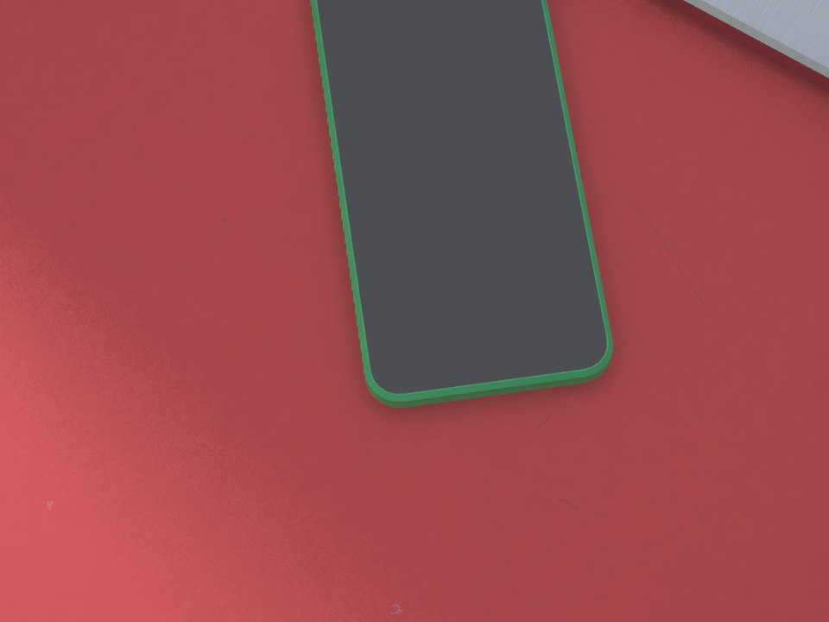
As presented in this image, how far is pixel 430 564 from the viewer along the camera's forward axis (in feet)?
2.198

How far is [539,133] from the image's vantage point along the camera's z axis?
0.719m

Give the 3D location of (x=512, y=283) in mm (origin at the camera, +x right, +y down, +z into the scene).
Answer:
(30, -8, 698)

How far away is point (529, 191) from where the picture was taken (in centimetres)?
71.1

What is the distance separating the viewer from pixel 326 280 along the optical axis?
708 millimetres

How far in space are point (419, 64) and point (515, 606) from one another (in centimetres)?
18.1

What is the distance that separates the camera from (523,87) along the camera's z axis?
72.6cm

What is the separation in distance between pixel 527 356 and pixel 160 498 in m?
0.120

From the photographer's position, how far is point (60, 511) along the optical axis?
0.678 m

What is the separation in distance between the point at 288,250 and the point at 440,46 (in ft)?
0.279

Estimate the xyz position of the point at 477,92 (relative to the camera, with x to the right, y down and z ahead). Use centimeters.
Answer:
(2.0, -7.1, 72.5)

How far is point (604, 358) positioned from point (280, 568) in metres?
0.118

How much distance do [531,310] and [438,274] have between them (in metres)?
0.031

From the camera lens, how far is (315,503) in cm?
67.8

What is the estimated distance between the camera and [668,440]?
0.685 metres

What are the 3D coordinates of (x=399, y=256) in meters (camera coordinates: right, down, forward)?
(-0.005, -0.017, 0.702)

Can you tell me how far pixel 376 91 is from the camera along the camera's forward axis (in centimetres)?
72.6

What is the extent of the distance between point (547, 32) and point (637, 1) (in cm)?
3.6
